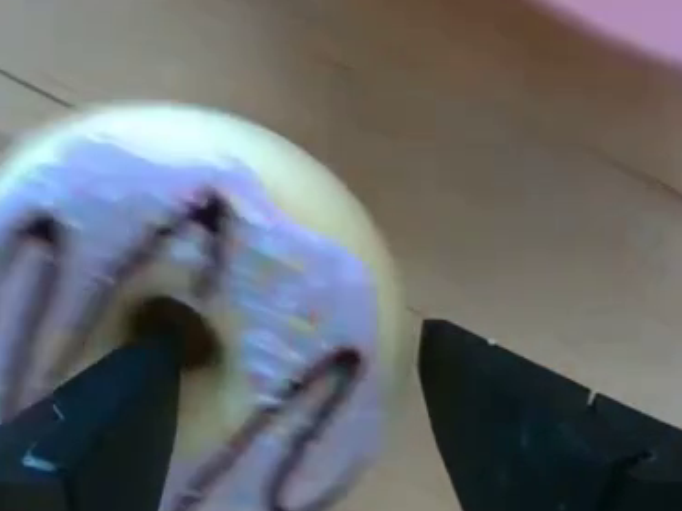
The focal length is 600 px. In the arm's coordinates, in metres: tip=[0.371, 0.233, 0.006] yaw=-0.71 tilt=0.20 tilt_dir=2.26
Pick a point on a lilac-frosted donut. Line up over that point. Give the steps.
Lilac-frosted donut: pixel (177, 320)
Where the gripper would land: (312, 354)
Gap right in the image ≈ -0.021 m
Gap up in the image ≈ 0.011 m
Image right, in the arm's axes = (cos(yaw), sin(yaw)) = (cos(-0.71), sin(-0.71)) = (0.758, -0.652)
Image up, in the arm's axes = (-sin(yaw), cos(yaw)) = (0.652, 0.758)
Move = gap right * image right + gap up * image up = -0.021 * (0.758, -0.652) + 0.011 * (0.652, 0.758) = (-0.009, 0.022) m
New position = tip + move = (0.371, 0.233) + (-0.009, 0.022) = (0.362, 0.255) m
Distance to move = sqrt((-0.009)^2 + 0.022^2) = 0.024 m
Lined up before moving (within 0.02 m)? 0.024 >= 0.02, so no
